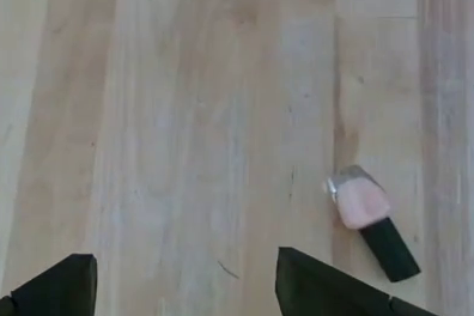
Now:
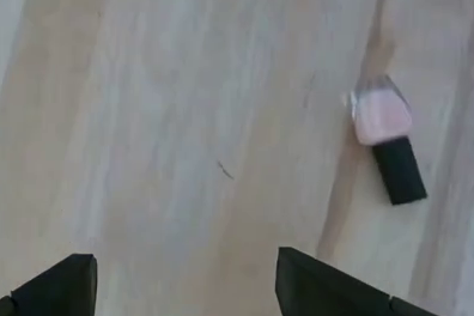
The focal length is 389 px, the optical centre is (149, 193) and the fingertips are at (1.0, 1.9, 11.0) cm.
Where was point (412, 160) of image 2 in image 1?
[399, 239]
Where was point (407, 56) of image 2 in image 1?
[372, 143]
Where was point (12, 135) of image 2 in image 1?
[28, 263]
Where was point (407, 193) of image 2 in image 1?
[402, 270]
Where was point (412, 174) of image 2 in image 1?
[402, 251]
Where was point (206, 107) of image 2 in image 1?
[200, 212]
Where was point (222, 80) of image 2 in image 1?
[210, 186]
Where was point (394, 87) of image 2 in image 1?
[366, 175]
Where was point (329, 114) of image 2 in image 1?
[313, 202]
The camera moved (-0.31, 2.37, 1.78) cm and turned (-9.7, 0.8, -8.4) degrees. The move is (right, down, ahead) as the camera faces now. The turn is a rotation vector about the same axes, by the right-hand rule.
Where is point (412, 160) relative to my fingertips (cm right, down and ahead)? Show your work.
Match in image 1: (399, 239)
Lens distortion: small
Corrected for the turn = (399, 239) rotated by (9.7, -0.8, 8.4) degrees = (384, 208)
Parallax in y = 208 - 160 = 48 px
Pixels from centre = 208 - 193 = 15 px
Depth = (focal length * move down - pixels from centre * move ahead) / parallax = (389 * 2.37 - 15 * 1.78) / 48 = (921.93 - 26.7) / 48 = 895.23 / 48 = 18.7 cm
Right of the camera = (x - centre x) * depth / focal length = (412 - 149) * 18.7 / 389 = 12.6 cm
Down from the camera = (y - centre y) * depth / focal length = (160 - 193) * 18.7 / 389 = -1.6 cm
Offset = (right, down, depth) - fingertips = (12.6, -1.6, 18.7) - (1.0, 1.9, 11.0) = (11.6, -3.5, 7.7) cm
Between the fingers? no
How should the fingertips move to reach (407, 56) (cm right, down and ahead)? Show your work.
Match in image 1: (372, 143)
Lens distortion: small
Corrected for the turn = (372, 143) rotated by (9.7, -0.8, 8.4) degrees = (381, 109)
Parallax in y = 109 - 56 = 53 px
Pixels from centre = 109 - 193 = -84 px
Depth = (focal length * move down - pixels from centre * move ahead) / parallax = (389 * 2.37 - (-84) * 1.78) / 53 = (921.93 - (-149.52)) / 53 = 1071.45 / 53 = 20.2 cm
Right of the camera: about 13.6 cm
Down from the camera: about -7.2 cm
Offset = (right, down, depth) - fingertips = (13.6, -7.2, 20.2) - (1.0, 1.9, 11.0) = (12.6, -9.1, 9.2) cm
Between the fingers? no
